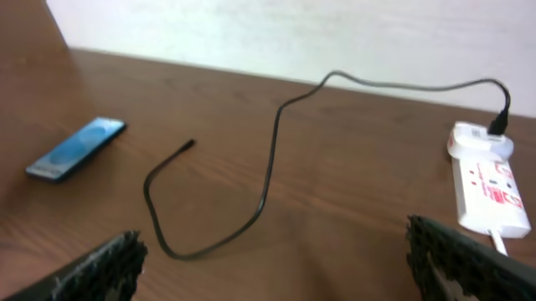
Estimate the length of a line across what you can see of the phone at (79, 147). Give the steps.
Real size: about 16.0 cm
Edges: (39, 177), (119, 119)
Size in the image = sqrt((119 - 39)^2 + (177 - 119)^2) = 99 px
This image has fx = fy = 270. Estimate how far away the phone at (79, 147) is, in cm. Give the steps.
Depth = focal length * real size / size in the image = 270 * 16.0 / 99 = 43.6 cm
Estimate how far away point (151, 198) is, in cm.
37.9
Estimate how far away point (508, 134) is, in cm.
45.4
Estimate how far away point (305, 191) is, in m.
0.38
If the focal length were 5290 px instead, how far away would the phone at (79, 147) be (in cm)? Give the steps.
Depth = focal length * real size / size in the image = 5290 * 16.0 / 99 = 854.9 cm
